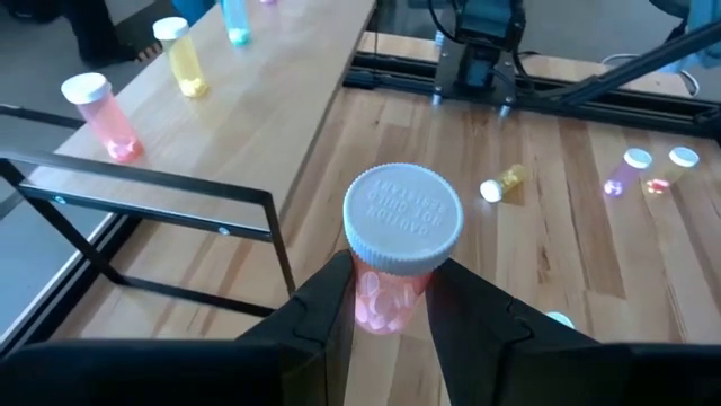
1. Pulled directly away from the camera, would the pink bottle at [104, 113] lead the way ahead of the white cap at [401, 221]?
Yes.
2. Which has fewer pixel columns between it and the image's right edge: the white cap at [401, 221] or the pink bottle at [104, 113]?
The white cap.
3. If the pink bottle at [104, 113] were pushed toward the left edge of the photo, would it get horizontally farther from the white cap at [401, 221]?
Yes.
